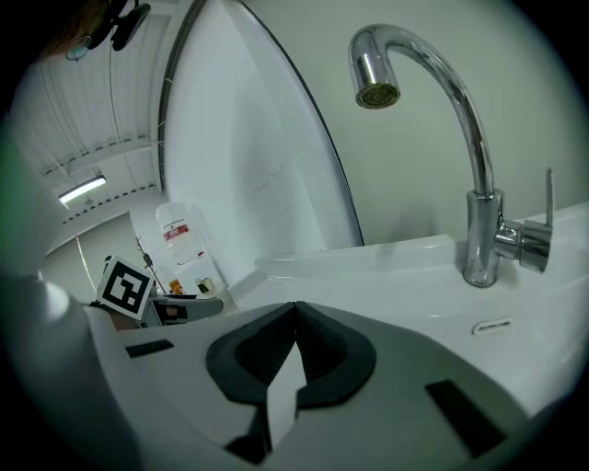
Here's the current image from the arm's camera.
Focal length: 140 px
Query: From the camera's viewpoint, is the surface at (260, 182) closer in than the surface at (201, 188)?
Result: Yes
Query: How far is the surface at (408, 222) from where the picture was taken?
Result: 11.1 inches
Query: Which is nearer to the camera, would you say: the surface at (170, 246) or the surface at (248, 123)?
Result: The surface at (248, 123)
Query: From where this photo was taken, how far away is the surface at (319, 258)?
Result: 11.2 inches
Query: Estimate the camera's range to the surface at (202, 269).
Result: 36.6 inches
Query: How far off is the surface at (319, 258) from the surface at (248, 123)?
Result: 15.1 inches
